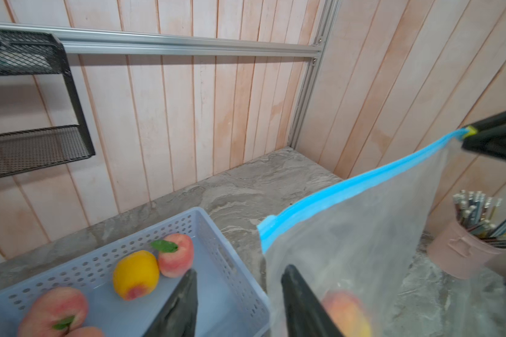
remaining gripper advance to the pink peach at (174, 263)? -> 19.2 cm
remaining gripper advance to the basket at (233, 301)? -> 17.0 cm
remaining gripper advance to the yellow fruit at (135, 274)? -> 16.5 cm
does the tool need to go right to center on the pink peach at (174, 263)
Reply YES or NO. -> NO
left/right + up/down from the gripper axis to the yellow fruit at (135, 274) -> left: 17.9 cm, down: 23.2 cm
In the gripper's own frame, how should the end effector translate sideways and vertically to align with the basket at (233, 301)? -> left: 1.5 cm, down: 31.3 cm
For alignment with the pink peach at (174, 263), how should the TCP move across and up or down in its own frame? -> left: 12.2 cm, down: 24.1 cm
